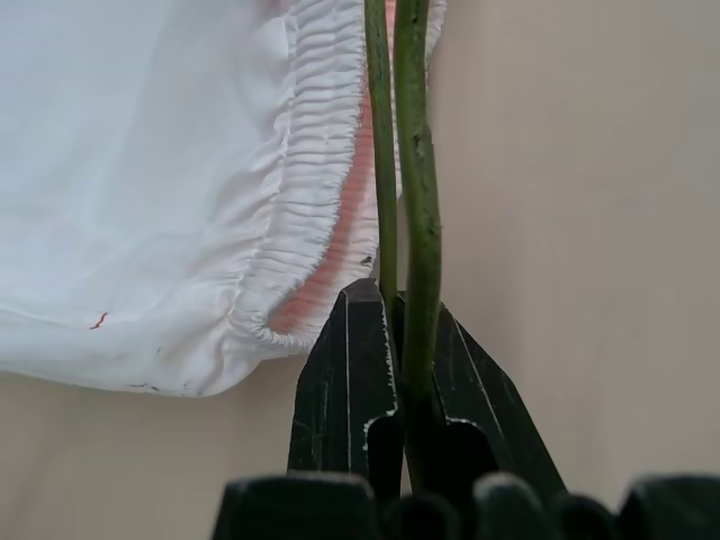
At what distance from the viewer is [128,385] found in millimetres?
118

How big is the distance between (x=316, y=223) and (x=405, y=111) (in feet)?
0.18

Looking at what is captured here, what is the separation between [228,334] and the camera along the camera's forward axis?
0.376 feet

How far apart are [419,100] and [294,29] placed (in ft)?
0.29

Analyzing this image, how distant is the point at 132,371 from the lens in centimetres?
11.8

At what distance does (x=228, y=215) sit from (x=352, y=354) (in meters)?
0.07

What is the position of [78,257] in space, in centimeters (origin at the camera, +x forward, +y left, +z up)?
(13.7, 8.5, 0.3)

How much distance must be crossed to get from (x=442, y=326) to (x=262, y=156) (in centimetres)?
7.4

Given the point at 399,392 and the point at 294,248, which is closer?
the point at 399,392

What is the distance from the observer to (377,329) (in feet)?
0.23

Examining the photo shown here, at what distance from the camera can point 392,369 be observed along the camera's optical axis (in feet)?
0.21

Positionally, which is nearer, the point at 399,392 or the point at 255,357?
the point at 399,392

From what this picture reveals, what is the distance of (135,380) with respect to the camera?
118 millimetres

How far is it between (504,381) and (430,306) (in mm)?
16

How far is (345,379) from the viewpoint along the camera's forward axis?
62mm

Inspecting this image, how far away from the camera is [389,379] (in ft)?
0.20

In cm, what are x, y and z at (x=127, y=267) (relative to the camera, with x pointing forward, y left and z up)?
(13.0, 6.6, 0.0)

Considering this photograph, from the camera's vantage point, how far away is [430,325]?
0.210ft

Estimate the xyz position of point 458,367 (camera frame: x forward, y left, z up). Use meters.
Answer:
(0.065, -0.015, -0.015)

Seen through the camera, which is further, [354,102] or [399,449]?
[354,102]
